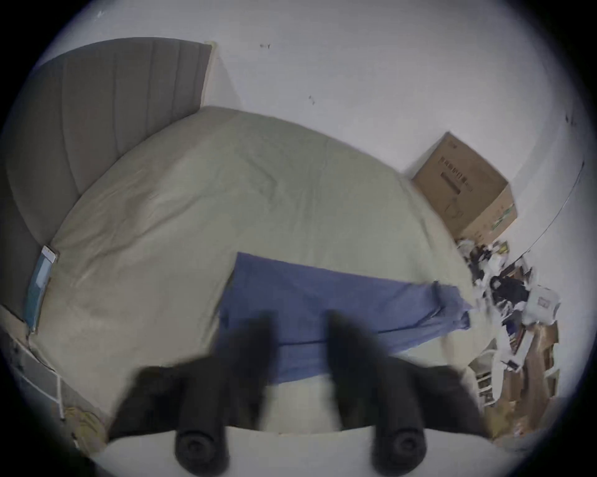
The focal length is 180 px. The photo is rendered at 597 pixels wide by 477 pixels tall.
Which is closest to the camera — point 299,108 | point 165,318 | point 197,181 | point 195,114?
point 165,318

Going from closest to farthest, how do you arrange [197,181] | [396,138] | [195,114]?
[197,181], [195,114], [396,138]

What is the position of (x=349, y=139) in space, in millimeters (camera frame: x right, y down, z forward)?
(311, -607, 938)

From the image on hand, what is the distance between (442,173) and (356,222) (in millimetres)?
1011

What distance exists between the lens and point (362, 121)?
841 millimetres

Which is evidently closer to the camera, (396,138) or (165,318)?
(165,318)

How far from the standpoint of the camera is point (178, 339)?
0.159 m

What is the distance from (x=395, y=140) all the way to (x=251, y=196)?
1.069 metres

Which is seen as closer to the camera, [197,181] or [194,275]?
[194,275]

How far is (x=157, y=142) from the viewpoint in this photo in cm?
37.7

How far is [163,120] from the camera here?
16.49 inches

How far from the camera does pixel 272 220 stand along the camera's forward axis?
33.4 centimetres

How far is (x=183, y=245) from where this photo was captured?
0.775ft

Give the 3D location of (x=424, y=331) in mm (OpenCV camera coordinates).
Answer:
(283, 208, 298)

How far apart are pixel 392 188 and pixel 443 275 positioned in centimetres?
45.8

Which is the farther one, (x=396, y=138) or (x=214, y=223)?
(x=396, y=138)

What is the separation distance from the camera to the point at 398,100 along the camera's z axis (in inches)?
27.77

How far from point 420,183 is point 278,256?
4.232 ft

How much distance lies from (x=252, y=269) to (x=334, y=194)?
331 mm

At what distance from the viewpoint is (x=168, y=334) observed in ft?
0.515

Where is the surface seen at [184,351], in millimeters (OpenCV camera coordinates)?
(-136, 134, 154)

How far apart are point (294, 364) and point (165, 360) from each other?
16.2 centimetres

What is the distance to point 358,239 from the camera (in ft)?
1.307
